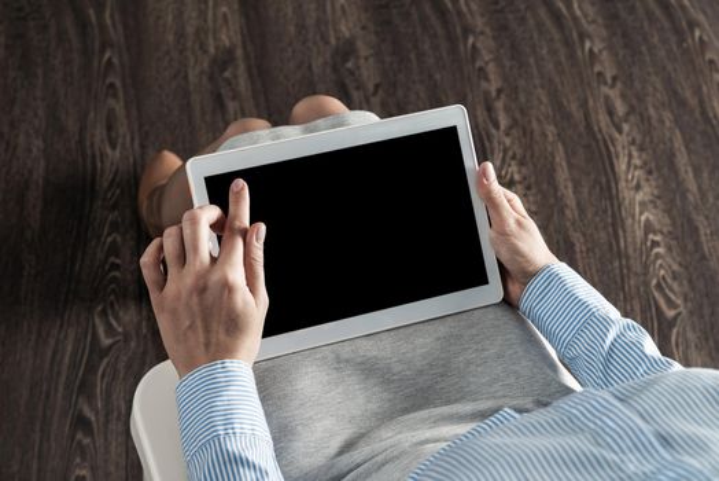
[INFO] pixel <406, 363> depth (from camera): 39.2 in.
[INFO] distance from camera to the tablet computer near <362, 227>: 40.0 in.
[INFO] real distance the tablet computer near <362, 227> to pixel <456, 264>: 3.3 in.
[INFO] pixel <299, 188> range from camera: 39.4 in.
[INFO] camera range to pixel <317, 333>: 39.4 in.
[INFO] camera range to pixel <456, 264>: 40.0 in.
